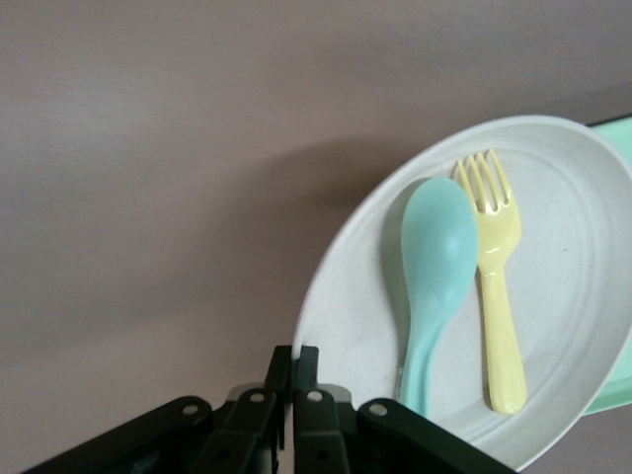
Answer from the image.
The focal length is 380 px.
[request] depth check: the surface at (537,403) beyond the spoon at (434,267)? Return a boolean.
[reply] true
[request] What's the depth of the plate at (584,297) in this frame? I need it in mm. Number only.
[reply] 212
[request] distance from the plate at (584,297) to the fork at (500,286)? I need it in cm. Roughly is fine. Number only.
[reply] 6
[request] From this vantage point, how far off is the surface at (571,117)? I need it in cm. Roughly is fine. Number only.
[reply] 26
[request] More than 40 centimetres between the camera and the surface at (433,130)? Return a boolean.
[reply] false
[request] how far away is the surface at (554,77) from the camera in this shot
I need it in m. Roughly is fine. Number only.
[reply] 0.25
